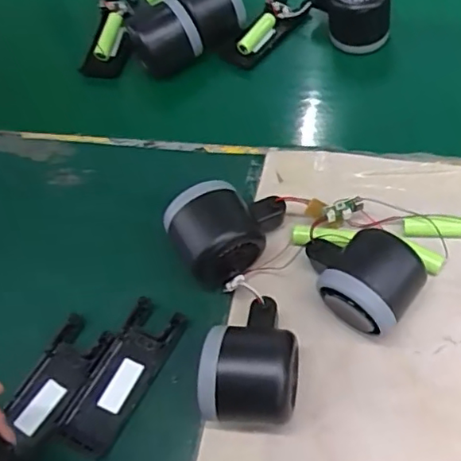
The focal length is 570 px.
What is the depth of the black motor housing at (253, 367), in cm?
36.1
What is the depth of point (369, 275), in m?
0.36
